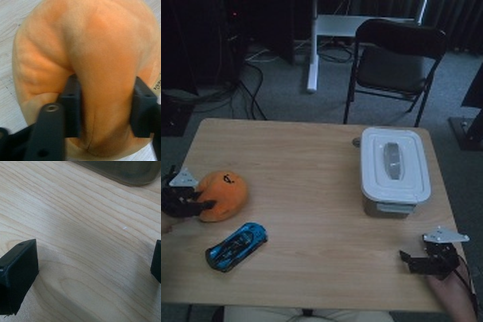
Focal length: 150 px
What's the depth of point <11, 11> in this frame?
24.0 centimetres
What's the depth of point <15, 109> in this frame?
17.5 centimetres
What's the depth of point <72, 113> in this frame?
7.5 centimetres
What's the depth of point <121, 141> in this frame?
8.7 centimetres
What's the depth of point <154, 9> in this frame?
21.0 centimetres
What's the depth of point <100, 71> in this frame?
7.8 centimetres
